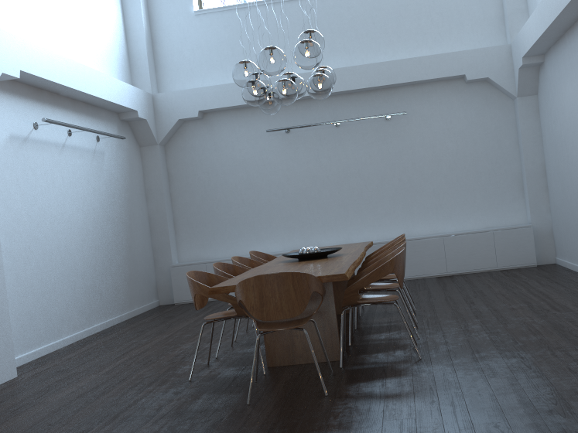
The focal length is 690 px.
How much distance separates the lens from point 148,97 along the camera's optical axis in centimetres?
1088

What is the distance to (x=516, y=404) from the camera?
147 inches

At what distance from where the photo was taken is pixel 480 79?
1029cm

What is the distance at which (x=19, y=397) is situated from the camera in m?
5.57

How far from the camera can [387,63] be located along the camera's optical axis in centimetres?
1043

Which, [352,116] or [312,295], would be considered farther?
[352,116]

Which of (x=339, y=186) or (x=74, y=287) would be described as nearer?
(x=74, y=287)

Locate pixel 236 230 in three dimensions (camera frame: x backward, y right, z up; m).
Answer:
(-11.17, -0.85, -0.22)

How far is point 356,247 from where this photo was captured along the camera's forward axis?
24.5ft

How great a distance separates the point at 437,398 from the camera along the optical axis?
4045 mm

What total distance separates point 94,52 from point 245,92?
4.46 meters

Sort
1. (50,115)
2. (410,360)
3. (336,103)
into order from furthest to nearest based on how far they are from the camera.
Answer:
(336,103) → (50,115) → (410,360)

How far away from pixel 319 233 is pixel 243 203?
132 centimetres

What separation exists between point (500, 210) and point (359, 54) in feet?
10.8

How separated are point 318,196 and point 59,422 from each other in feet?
22.4

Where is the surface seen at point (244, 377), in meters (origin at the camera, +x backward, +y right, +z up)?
(-5.25, -0.33, -1.23)

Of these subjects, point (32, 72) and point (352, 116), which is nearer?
point (32, 72)

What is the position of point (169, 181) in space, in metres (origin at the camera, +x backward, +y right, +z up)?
(-11.33, -1.94, 0.57)

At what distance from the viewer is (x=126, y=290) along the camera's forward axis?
9900 millimetres

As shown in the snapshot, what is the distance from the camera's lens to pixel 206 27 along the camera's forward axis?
11.2m

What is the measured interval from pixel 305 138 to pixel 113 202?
3141 mm

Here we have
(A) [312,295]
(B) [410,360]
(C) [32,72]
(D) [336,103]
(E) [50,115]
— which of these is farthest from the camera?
(D) [336,103]

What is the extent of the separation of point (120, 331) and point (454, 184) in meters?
5.42
